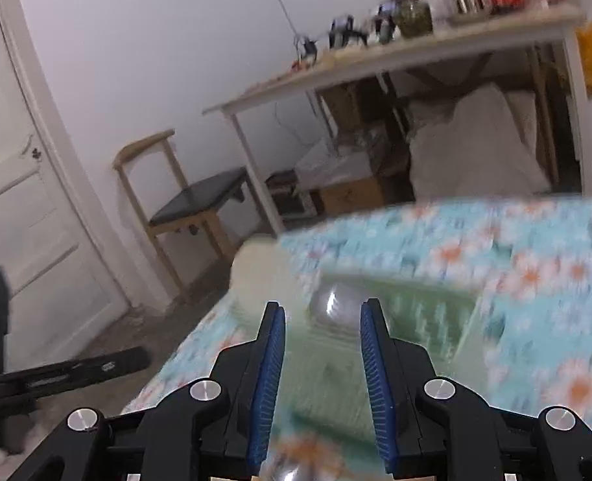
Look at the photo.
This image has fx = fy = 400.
Operator: Compute the depth of pixel (x=214, y=409) in camera coordinates. Reply in plain English.
Robot: Along the camera's viewing axis, pixel (x=214, y=409) is 0.08 m out.
Operator: Compute the depth of pixel (x=339, y=153) in camera coordinates. Reply in plain English.
Robot: Along the camera's viewing axis, pixel (x=339, y=153) is 1.38 m out.
Operator: Compute the depth of pixel (x=161, y=23) in camera coordinates. Reply in plain English.
Robot: Along the camera's viewing axis, pixel (x=161, y=23) is 1.66 m out.
Operator: Compute the depth of pixel (x=506, y=61) in camera coordinates. Reply in plain English.
Robot: Along the camera's viewing axis, pixel (x=506, y=61) is 1.48 m out.
Operator: Compute the depth of pixel (x=396, y=146) in camera coordinates. Reply in plain English.
Robot: Along the camera's viewing axis, pixel (x=396, y=146) is 1.46 m out.
Operator: Compute the depth of pixel (x=104, y=43) in camera coordinates. Reply in plain English.
Robot: Along the camera's viewing axis, pixel (x=104, y=43) is 1.45 m out.
Operator: What's the straight distance from pixel (x=214, y=409) over to pixel (x=481, y=2)? Reply in plain English.
Robot: The estimated distance from pixel (x=481, y=2) to pixel (x=214, y=409) is 1.37 m.
Operator: Depth of pixel (x=481, y=2) from the viewer? Reply in plain English.
Robot: From the viewpoint of this photo, pixel (x=481, y=2) is 1.01 m away.
